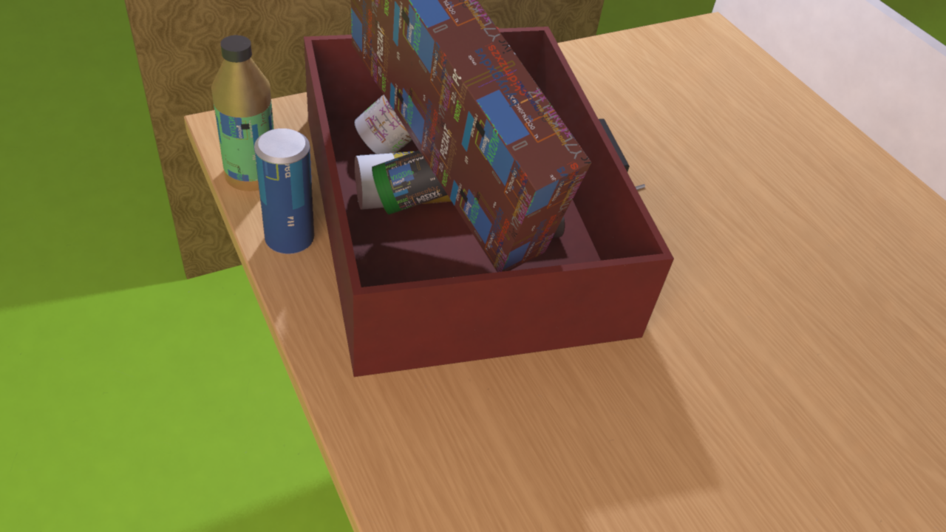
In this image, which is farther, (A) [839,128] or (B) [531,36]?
(A) [839,128]

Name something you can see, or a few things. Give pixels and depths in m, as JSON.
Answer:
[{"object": "can", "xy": [285, 190], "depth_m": 0.825}, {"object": "bottle", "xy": [240, 111], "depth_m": 0.876}]

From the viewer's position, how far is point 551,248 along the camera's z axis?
940 mm

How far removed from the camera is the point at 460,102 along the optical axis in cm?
68.8

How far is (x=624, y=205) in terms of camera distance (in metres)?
0.859

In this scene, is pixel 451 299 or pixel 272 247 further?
pixel 272 247

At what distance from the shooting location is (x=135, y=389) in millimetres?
1484

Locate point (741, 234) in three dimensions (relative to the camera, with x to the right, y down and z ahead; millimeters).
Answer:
(319, -37, 993)

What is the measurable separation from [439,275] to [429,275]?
1.1cm

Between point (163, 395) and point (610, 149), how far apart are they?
98.1cm

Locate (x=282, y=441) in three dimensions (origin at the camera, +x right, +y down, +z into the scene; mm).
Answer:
(-329, 303, 1444)

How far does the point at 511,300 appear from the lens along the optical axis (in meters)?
0.769

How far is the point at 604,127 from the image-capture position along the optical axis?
3.436 ft

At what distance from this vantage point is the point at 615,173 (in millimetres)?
872

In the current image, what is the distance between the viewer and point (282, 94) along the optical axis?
4.798ft

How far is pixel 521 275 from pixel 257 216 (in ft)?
1.127

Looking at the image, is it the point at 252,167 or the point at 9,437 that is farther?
the point at 9,437

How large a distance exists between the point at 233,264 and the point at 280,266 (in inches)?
33.87
